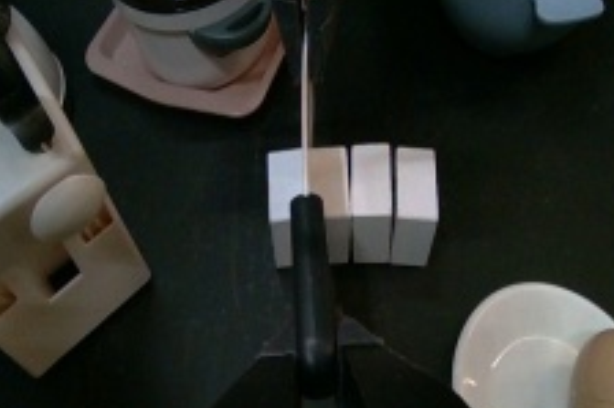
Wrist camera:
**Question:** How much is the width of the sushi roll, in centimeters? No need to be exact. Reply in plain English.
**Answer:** The real-world width of the sushi roll is close to 2 cm.

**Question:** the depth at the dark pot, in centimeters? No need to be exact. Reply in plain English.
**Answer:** The dark pot sits 23 cm from the camera.

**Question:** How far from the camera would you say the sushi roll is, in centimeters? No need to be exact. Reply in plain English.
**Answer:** Relative to the camera, the sushi roll sits at a depth of 20 cm.

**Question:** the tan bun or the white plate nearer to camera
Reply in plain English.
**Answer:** Between the white plate and the tan bun, the nearer to the camera turns out to be the tan bun.

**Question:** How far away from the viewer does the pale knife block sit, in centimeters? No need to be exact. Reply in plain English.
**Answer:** The estimated depth of the pale knife block from the camera is 15 cm.

